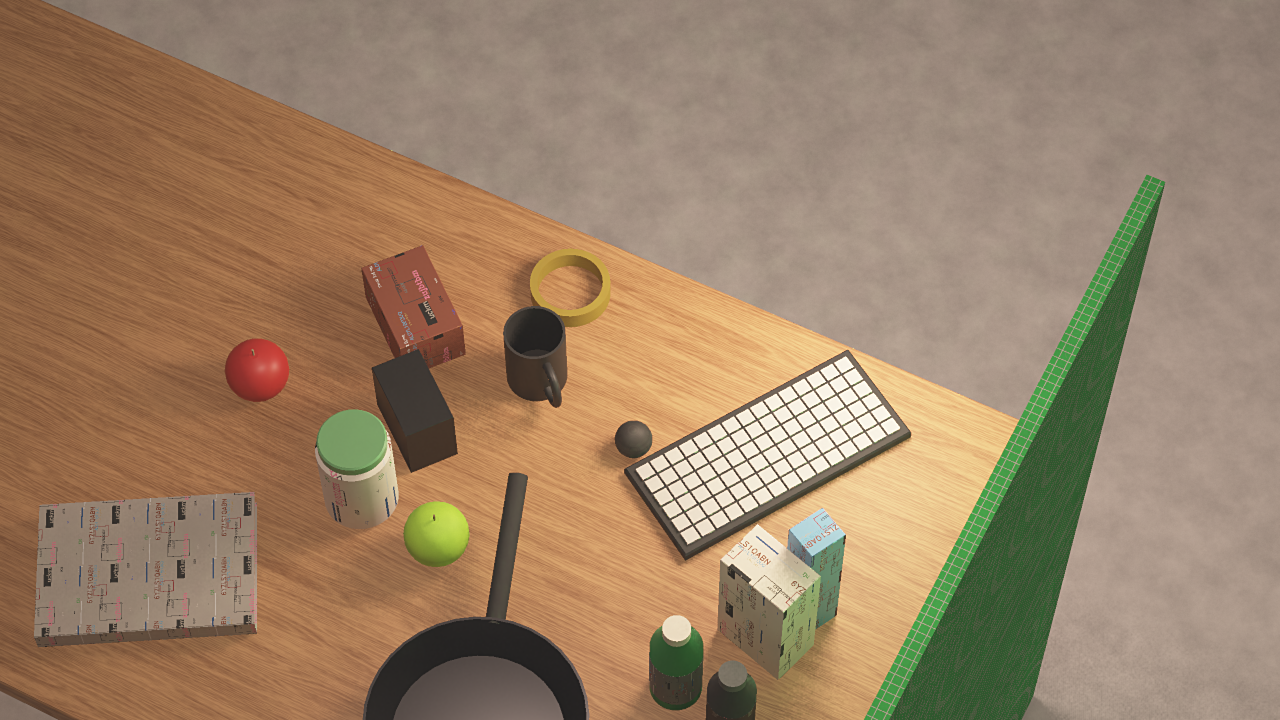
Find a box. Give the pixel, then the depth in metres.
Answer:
(415, 410), 3.316 metres

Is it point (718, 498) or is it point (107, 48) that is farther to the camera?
point (107, 48)

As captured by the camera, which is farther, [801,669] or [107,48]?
[107,48]

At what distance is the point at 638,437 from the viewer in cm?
334.7

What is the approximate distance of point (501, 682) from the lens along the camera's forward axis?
10.601 ft

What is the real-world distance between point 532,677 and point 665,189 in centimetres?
130.3

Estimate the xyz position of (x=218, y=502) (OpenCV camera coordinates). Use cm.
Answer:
(-46.8, 15.8, 332.3)

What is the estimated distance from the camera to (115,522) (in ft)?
10.860

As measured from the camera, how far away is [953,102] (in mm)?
4465

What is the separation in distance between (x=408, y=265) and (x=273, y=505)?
0.320m

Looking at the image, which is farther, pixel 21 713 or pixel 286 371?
pixel 21 713

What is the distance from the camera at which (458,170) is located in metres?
4.403

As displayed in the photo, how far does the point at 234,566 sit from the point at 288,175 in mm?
539

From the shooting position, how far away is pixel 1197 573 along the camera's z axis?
4.055 meters

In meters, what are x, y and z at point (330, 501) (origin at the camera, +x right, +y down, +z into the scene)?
(-0.341, 0.156, 3.297)

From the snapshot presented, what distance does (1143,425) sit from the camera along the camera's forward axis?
4.175 meters

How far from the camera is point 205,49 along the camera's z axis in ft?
14.831

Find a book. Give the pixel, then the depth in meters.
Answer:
[146, 569], 3.280 meters

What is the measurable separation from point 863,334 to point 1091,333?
1378mm
